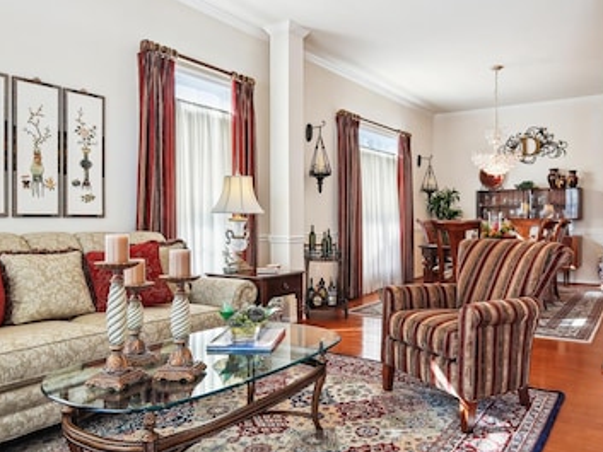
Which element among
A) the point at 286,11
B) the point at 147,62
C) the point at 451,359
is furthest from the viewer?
the point at 286,11

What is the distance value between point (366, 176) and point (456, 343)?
4591 mm

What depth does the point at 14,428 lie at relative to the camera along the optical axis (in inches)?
90.6

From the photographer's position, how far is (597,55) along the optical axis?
219 inches

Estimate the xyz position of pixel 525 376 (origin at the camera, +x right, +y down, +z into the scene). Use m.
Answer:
(1.25, 0.84, 2.63)

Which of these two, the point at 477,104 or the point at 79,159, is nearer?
the point at 79,159

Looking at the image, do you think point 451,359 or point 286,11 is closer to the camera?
point 451,359

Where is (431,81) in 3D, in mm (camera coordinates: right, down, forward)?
(1834, -2021, 6828)

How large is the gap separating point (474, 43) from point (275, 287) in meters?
3.52

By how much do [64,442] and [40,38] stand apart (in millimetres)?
2512

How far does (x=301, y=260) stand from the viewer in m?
5.11

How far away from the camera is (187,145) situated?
14.2 feet

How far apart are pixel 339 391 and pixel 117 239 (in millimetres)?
1760

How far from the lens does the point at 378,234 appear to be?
7093 millimetres

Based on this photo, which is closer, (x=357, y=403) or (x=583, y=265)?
(x=357, y=403)

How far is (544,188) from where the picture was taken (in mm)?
7592

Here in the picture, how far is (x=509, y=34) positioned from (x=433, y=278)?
3.29m

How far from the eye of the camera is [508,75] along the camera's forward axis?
6.46m

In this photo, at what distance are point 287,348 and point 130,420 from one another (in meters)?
1.00

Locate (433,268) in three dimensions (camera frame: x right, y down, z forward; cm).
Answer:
(186, 60, 678)

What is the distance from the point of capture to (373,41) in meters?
5.42

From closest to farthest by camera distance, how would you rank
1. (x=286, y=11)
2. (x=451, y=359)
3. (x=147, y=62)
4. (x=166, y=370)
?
(x=166, y=370)
(x=451, y=359)
(x=147, y=62)
(x=286, y=11)

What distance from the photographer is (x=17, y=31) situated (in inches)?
130
